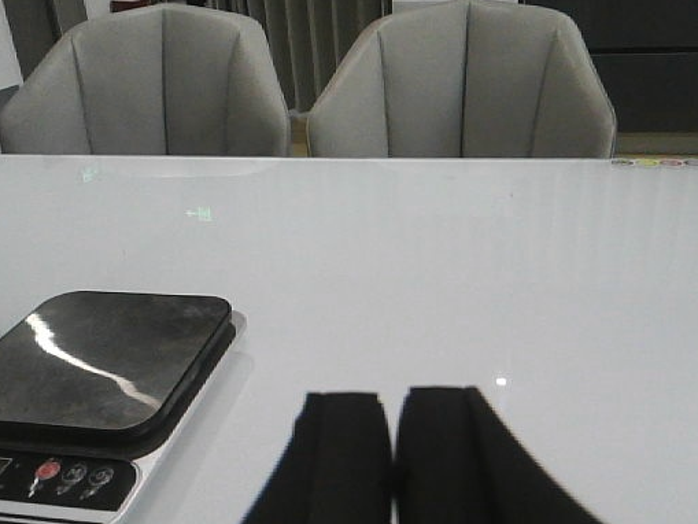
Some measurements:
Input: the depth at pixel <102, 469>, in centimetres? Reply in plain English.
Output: The distance between the lens and pixel <102, 469> is 34.9 cm.
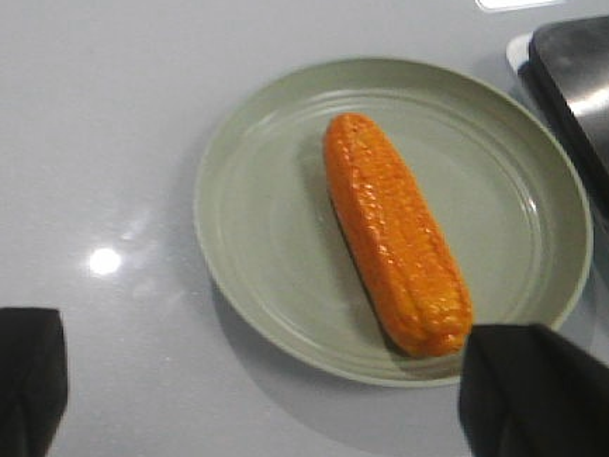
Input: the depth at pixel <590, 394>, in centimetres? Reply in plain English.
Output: The distance between the lens and pixel <590, 394> is 8.8 cm.
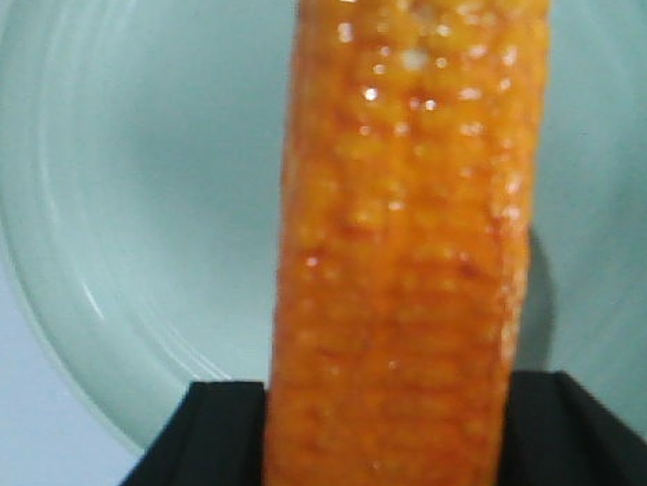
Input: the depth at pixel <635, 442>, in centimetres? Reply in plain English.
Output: The distance between the lens and pixel <635, 442> is 8.6 cm.
